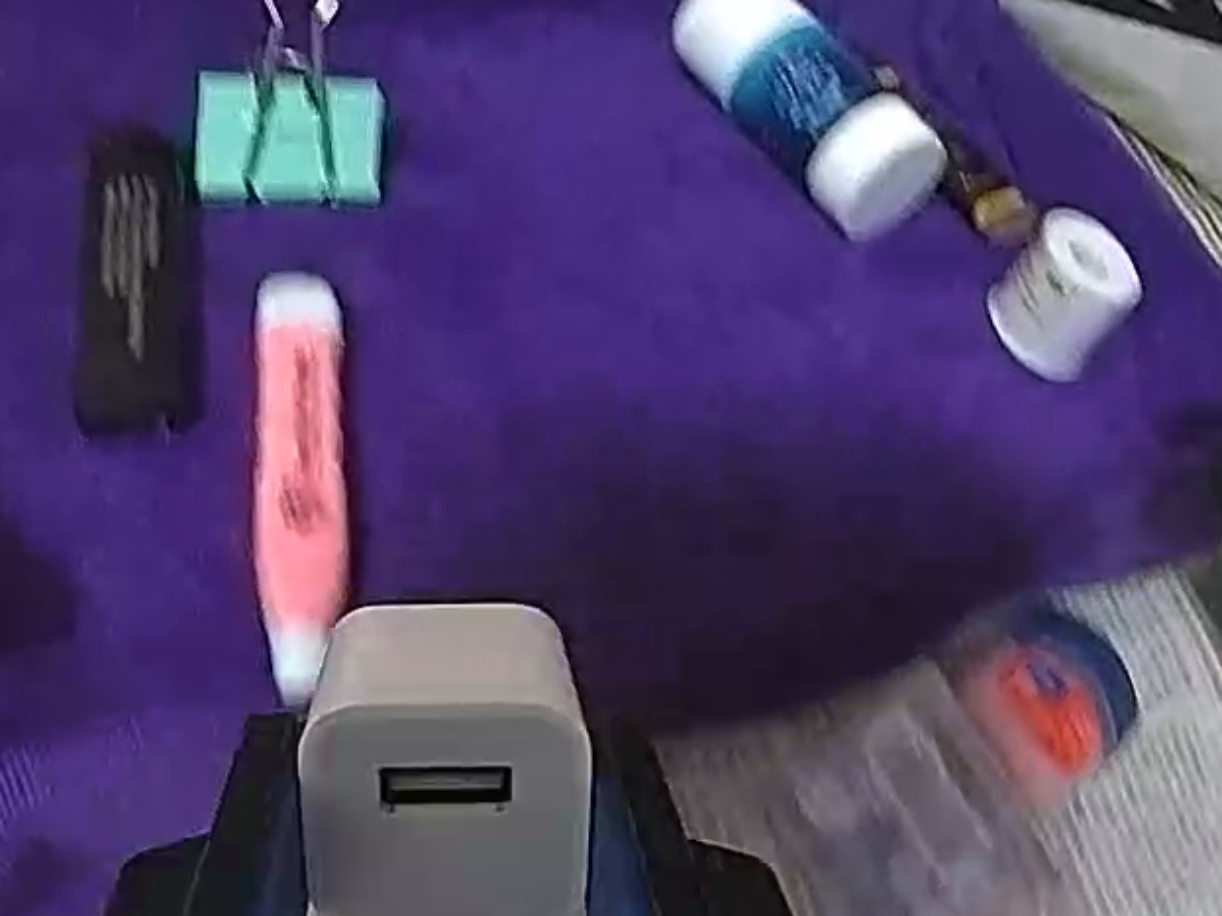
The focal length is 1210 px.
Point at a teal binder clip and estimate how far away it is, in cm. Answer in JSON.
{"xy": [291, 130], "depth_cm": 26.5}
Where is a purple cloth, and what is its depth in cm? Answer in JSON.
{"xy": [760, 450], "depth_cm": 25.3}
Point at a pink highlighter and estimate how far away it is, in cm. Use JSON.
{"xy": [303, 510], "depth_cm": 21.1}
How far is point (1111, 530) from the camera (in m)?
0.237
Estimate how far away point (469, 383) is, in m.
0.250
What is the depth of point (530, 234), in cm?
27.8
